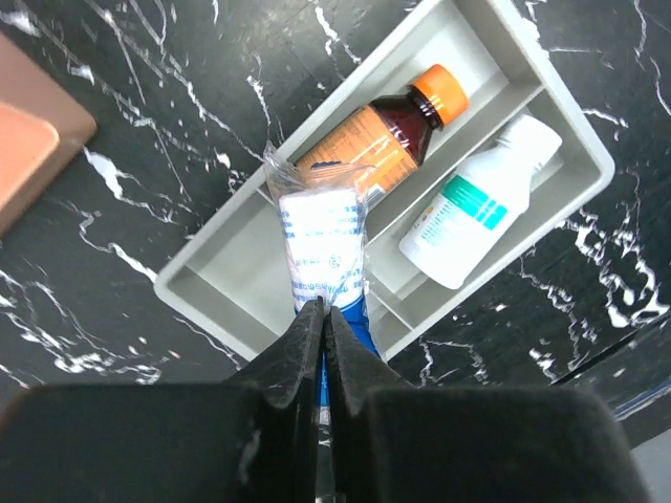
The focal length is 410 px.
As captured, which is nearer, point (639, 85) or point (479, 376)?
point (639, 85)

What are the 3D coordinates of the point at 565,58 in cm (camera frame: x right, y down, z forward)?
(13.5, -11.2, 23.2)

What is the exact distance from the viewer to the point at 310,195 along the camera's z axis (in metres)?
0.140

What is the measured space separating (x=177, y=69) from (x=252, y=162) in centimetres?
6.2

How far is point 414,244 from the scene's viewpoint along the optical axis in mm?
238

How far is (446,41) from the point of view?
222 millimetres

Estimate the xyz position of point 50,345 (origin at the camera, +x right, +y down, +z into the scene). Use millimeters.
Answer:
(-194, 64, 285)

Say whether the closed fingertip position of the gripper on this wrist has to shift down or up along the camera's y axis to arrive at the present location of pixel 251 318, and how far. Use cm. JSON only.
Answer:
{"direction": "down", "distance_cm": 2.5}

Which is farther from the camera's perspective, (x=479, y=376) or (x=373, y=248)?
(x=479, y=376)

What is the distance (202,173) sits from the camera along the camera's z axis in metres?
0.243

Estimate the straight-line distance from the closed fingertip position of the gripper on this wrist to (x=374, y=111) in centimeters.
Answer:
10.6

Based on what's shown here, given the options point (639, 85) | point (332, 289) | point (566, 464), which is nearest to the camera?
point (566, 464)

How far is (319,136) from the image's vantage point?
23.4cm

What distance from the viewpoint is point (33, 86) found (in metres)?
0.198

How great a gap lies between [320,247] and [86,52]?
0.175 m

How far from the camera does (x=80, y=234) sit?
0.253 m

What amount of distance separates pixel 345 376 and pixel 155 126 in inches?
8.09

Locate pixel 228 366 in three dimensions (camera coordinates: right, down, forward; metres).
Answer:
(-0.074, 0.083, 0.305)

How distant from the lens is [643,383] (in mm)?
347

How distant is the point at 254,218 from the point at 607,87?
22.5 centimetres

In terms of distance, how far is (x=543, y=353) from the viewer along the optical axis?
32.4 centimetres

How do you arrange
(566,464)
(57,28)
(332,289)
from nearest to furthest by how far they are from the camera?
(566,464) → (332,289) → (57,28)

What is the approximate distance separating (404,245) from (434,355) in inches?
4.53

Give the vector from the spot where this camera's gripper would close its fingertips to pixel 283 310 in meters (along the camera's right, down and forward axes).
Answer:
(-0.029, 0.020, 0.138)

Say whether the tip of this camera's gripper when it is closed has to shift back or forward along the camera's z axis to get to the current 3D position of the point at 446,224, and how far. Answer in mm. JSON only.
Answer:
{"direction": "forward", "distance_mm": 78}

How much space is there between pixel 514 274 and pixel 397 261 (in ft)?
0.283

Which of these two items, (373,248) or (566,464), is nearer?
(566,464)
